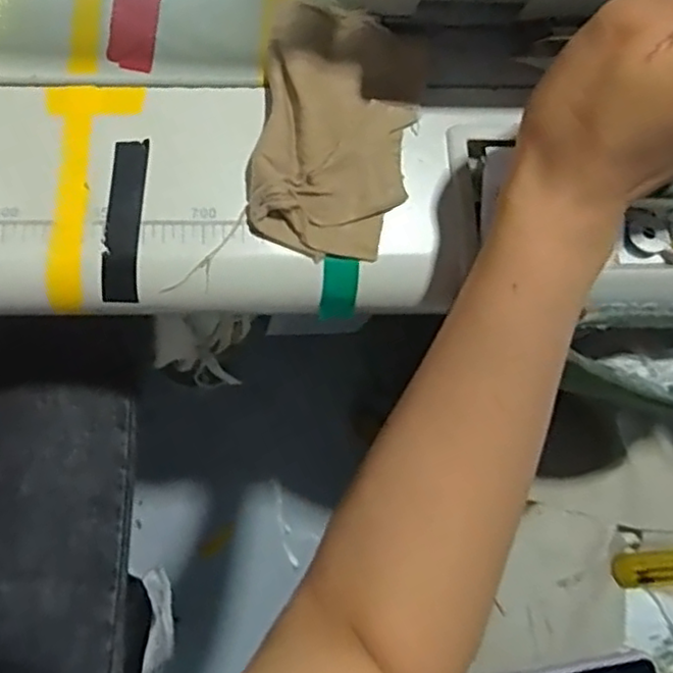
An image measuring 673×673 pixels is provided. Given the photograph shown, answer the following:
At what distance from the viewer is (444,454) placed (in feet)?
1.01

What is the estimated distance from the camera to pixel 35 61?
32.2 cm

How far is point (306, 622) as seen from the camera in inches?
13.30

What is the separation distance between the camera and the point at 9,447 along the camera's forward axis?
1.517 ft

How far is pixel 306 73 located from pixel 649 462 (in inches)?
20.10

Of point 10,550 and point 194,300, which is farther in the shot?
point 10,550

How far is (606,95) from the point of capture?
245 mm

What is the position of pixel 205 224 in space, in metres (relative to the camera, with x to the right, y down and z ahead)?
(-0.066, -0.057, 0.328)

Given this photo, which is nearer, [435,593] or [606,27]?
[606,27]

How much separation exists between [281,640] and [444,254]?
195mm

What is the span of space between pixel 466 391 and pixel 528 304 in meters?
0.04

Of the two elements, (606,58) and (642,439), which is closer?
(606,58)

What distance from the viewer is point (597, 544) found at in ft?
2.08

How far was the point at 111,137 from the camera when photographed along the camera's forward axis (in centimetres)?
32.3

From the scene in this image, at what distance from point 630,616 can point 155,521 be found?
2.090 ft

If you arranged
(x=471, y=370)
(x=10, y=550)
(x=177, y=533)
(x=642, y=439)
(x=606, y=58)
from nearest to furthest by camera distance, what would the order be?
1. (x=606, y=58)
2. (x=471, y=370)
3. (x=10, y=550)
4. (x=642, y=439)
5. (x=177, y=533)

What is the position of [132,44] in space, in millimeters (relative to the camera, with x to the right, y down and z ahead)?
(-111, -158, 332)

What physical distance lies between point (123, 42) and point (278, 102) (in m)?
0.10

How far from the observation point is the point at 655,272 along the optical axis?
36.6 cm

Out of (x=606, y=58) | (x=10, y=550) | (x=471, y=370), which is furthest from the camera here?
(x=10, y=550)

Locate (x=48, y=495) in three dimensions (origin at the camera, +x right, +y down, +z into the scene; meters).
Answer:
(-0.197, 0.104, 0.462)

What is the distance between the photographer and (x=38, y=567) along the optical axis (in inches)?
18.06

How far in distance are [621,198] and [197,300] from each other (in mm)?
193
